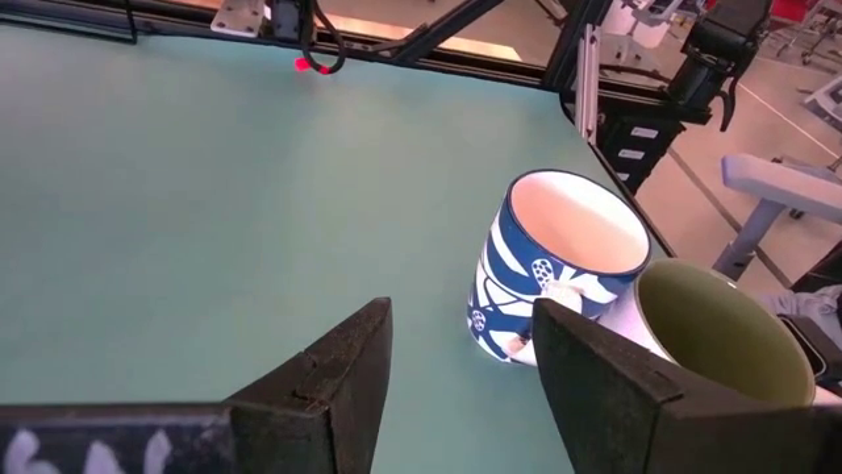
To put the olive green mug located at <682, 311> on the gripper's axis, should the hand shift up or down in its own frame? Down.
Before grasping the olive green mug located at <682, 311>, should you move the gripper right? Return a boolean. True
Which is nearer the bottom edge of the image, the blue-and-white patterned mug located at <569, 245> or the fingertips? The fingertips.
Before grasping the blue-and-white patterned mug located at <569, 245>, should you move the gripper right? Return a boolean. True
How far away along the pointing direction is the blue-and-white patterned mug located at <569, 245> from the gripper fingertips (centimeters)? Around 14.5 cm.
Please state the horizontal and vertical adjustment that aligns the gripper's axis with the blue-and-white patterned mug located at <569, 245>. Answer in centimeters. 7.6 cm right; 3.5 cm down.
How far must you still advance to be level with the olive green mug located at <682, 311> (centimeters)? Around 13.6 cm.
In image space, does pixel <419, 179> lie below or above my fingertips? Above.
